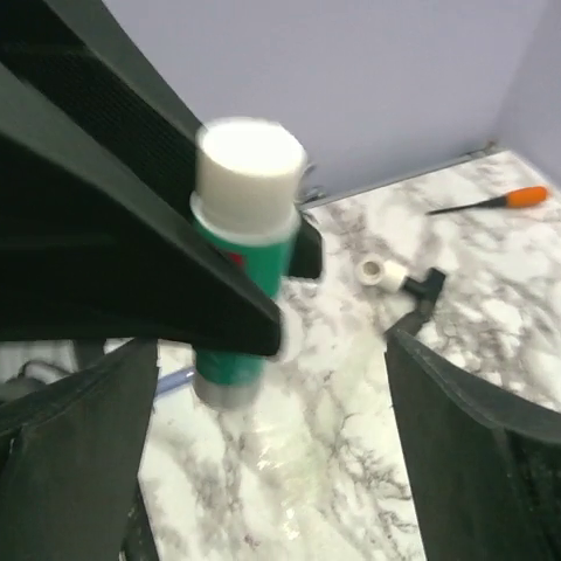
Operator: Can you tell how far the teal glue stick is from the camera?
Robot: 7.3 cm.
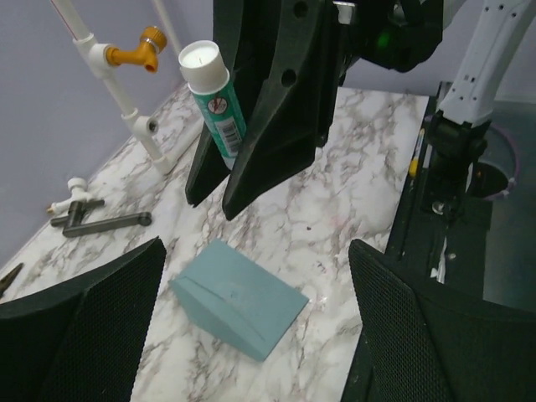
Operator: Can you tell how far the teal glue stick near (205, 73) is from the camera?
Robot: 13.8 cm.
